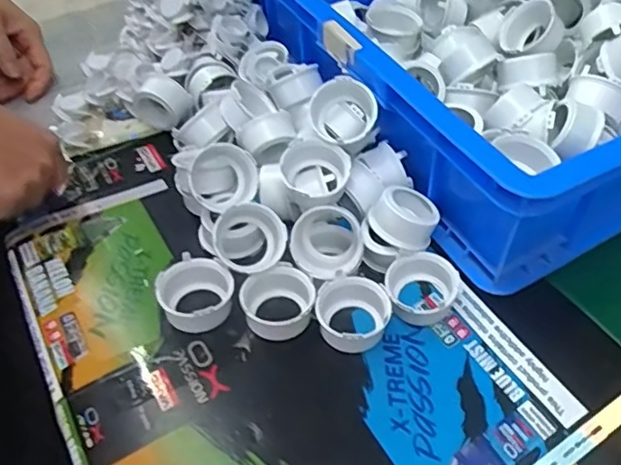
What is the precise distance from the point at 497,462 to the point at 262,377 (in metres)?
0.166

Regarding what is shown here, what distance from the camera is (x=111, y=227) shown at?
513 mm

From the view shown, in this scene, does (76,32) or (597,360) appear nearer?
(597,360)

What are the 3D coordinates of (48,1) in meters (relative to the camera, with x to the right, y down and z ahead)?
(-0.340, -0.303, 0.783)

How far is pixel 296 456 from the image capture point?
1.224ft

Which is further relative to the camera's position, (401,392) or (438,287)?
(438,287)

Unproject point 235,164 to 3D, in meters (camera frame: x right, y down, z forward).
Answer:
(-0.061, -0.056, 0.487)

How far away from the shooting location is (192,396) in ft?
1.319

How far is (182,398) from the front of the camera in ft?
1.314

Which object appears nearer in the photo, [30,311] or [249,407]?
[249,407]

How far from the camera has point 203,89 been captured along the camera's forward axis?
1.889 feet

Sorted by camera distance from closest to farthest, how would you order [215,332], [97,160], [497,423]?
1. [497,423]
2. [215,332]
3. [97,160]

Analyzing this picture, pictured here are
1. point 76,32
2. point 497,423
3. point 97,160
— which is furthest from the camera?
point 76,32

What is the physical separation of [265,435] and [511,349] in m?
0.184

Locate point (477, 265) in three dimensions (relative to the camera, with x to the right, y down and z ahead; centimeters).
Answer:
(13.1, 2.6, 44.8)

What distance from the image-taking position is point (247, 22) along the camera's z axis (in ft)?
2.036

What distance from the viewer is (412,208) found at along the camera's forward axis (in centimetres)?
45.1

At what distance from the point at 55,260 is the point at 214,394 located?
0.184 m

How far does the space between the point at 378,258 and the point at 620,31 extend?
262mm

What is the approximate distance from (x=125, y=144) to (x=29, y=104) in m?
0.145

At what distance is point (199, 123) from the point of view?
523 millimetres

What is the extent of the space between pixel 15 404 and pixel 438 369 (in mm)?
448

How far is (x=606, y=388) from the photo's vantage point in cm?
38.8
